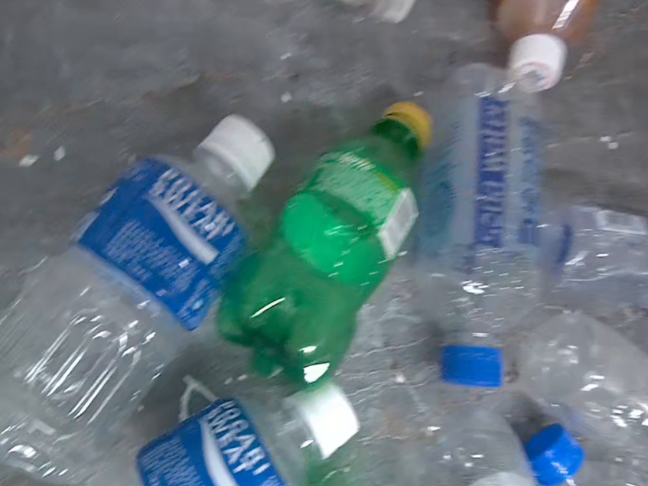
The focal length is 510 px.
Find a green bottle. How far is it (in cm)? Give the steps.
Location: (322, 264)
Endpoints: (282, 210), (390, 268)
Apparent size = sqrt((390 - 282)^2 + (268 - 210)^2) = 123 px
Actual size: about 5.6 cm
Depth = focal length * actual size / apparent size = 510 * 5.6 / 123 = 23.2 cm
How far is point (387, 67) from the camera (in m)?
0.323
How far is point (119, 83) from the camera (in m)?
0.271
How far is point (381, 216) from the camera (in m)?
0.238
